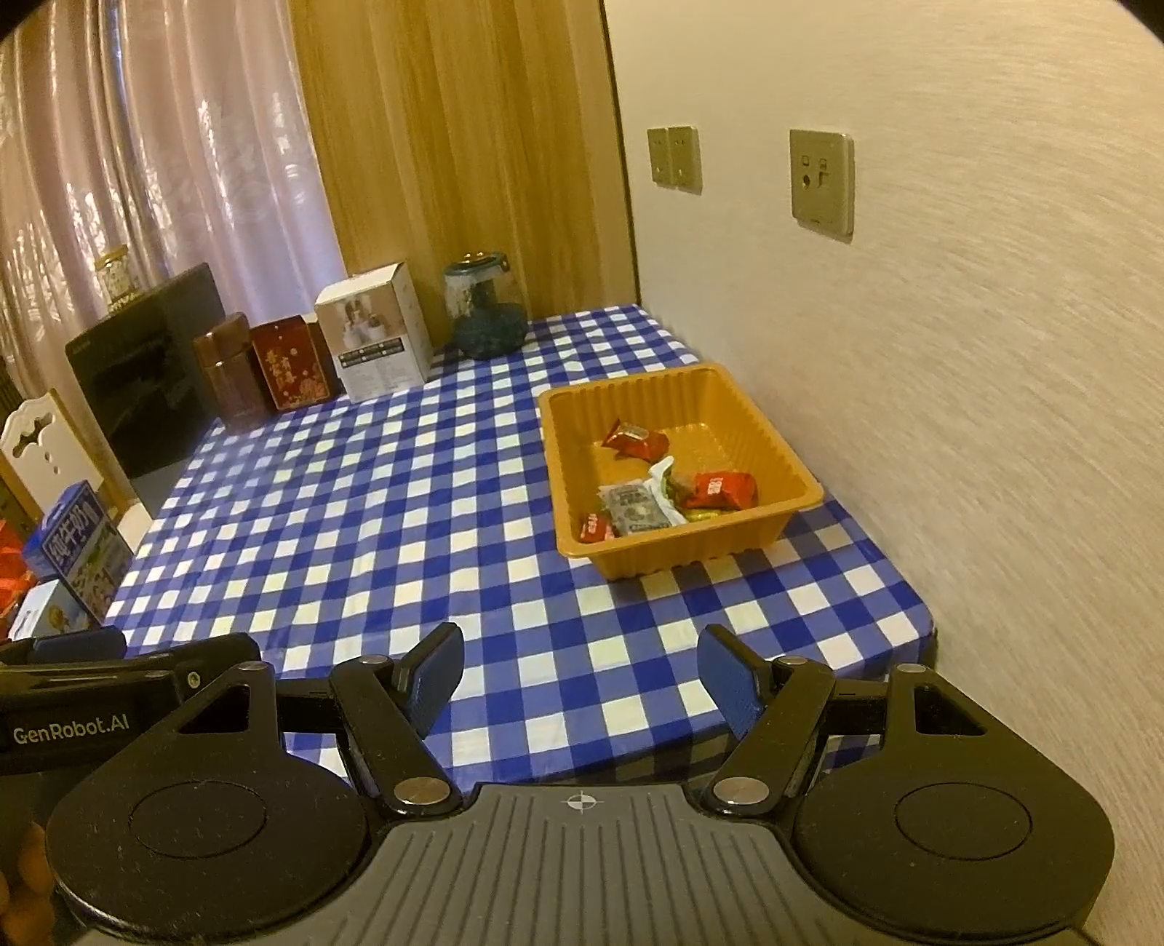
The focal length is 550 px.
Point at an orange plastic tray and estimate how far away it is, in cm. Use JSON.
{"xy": [713, 425], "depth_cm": 60.7}
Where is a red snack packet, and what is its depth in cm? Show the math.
Position in the image: (636, 442)
Edge pixels: (609, 432), (667, 451)
Size in pixels = sqrt((667 - 609)^2 + (451 - 432)^2) = 61 px
Actual size: about 6.7 cm
Depth = focal length * actual size / size in pixels = 550 * 6.7 / 61 = 60.4 cm
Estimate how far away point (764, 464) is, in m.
0.489
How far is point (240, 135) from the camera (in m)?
1.180
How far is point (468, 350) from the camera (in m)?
0.865
